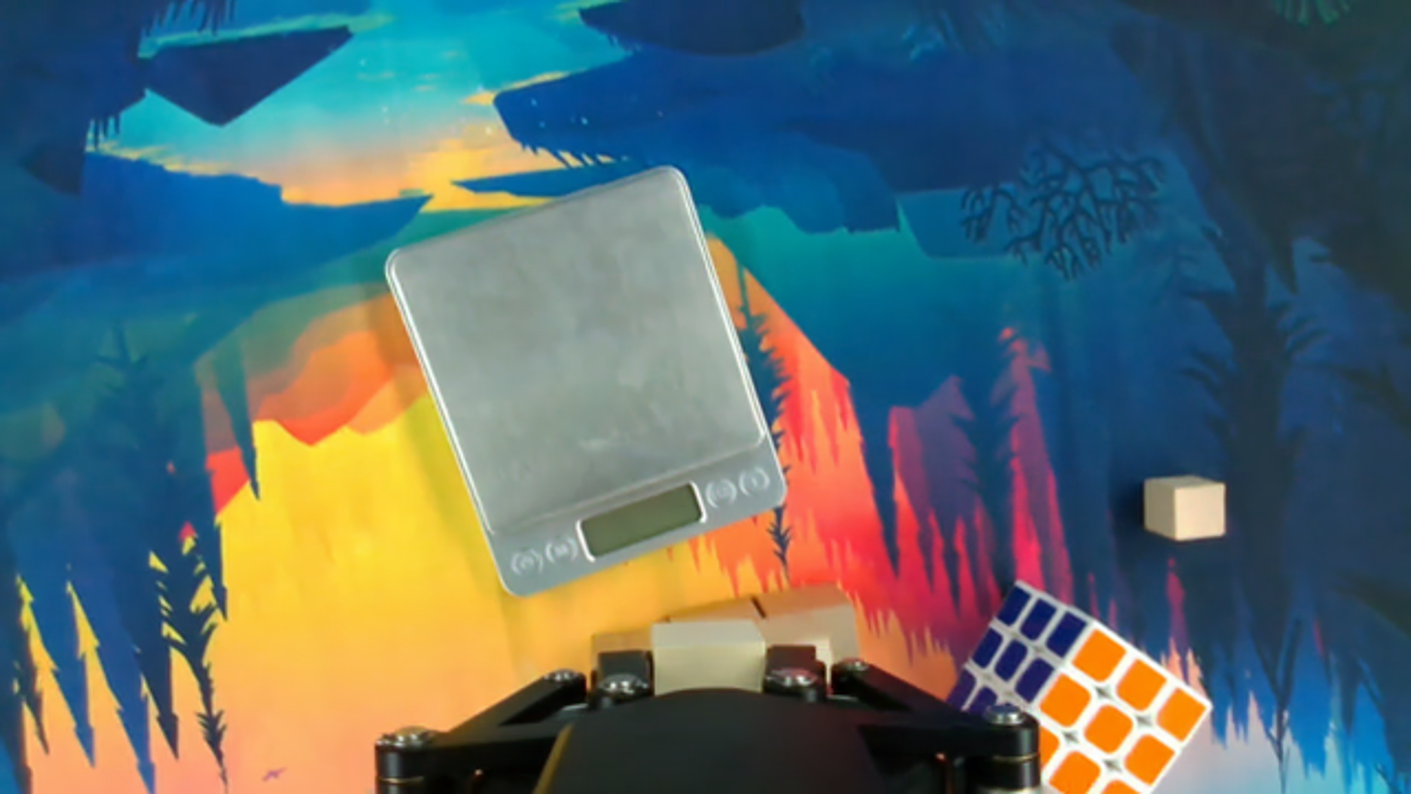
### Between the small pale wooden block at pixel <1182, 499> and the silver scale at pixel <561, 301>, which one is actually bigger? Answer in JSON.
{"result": "silver scale"}

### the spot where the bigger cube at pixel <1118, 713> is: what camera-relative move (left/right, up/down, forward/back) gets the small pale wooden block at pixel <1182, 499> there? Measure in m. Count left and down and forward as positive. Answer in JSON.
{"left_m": 0.038, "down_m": 0.069, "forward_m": -0.035}

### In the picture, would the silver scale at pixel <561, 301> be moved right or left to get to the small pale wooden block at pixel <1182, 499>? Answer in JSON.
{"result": "right"}

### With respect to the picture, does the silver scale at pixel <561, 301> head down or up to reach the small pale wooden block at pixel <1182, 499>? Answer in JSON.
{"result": "down"}

